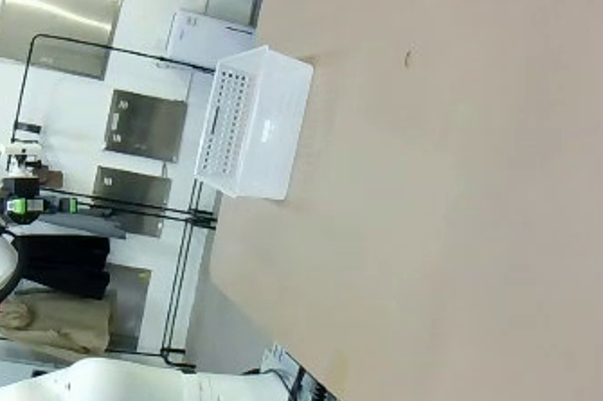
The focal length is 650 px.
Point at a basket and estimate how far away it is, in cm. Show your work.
Pixel: (252, 119)
Endpoints: (237, 197), (269, 50)
Size in pixels = sqrt((269 - 237)^2 + (197 - 50)^2) = 150 px
True size ≈ 20.1 cm
Depth = focal length * true size / size in pixels = 650 * 20.1 / 150 = 87.1 cm
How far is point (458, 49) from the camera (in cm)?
54.3
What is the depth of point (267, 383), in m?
1.098
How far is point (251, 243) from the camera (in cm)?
100.8
